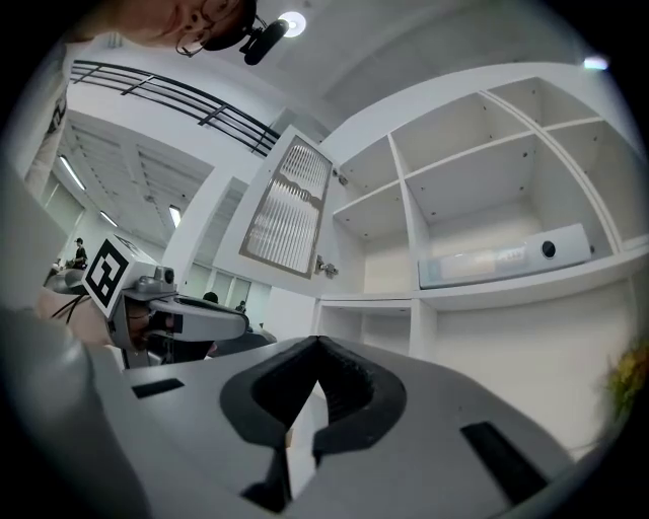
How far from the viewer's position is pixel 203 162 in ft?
3.740

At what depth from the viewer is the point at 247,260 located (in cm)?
33.7

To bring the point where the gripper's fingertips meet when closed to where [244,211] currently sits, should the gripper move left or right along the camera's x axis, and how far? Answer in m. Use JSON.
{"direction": "left", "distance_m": 0.192}

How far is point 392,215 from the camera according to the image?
507mm

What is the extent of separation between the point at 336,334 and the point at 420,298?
0.972ft

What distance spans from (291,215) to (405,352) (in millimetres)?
542

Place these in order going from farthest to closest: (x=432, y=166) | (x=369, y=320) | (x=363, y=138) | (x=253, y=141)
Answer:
(x=253, y=141)
(x=363, y=138)
(x=369, y=320)
(x=432, y=166)

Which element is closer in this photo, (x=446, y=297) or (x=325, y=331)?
(x=446, y=297)

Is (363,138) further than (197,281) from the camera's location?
No

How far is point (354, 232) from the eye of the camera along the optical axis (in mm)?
646

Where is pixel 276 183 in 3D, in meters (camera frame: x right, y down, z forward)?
(-0.144, -0.230, 0.428)

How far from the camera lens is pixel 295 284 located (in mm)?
408

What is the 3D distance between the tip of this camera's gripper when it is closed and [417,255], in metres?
0.266

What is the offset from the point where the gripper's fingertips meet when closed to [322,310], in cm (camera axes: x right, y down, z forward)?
(0.5, 9.7, 32.8)

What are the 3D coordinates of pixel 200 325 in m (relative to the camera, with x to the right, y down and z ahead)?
(-0.118, 0.064, 0.116)

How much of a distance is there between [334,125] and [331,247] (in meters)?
3.826

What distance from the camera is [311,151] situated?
57.0 cm

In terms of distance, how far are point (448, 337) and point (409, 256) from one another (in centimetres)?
29.9

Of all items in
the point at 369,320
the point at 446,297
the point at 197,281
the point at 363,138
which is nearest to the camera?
the point at 446,297

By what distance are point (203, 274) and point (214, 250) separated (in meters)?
1.262

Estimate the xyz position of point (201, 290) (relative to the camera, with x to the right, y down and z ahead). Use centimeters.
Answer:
(-388.2, 98.8, 406.1)

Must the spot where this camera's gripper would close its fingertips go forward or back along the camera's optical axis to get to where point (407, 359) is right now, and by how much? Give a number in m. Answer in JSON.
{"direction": "back", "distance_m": 0.037}

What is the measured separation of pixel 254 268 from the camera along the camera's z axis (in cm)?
34.3

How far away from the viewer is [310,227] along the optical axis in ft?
1.590

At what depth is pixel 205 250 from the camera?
367.4 cm

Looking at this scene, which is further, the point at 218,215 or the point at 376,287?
the point at 218,215

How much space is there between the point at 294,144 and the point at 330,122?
11.578ft
